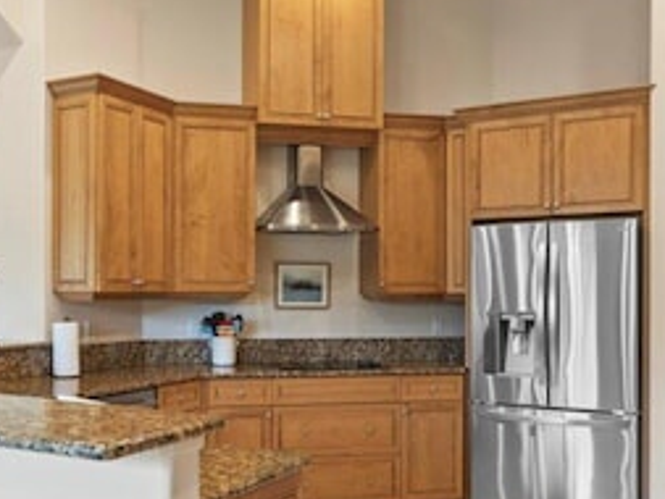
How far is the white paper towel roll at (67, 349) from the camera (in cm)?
425.0
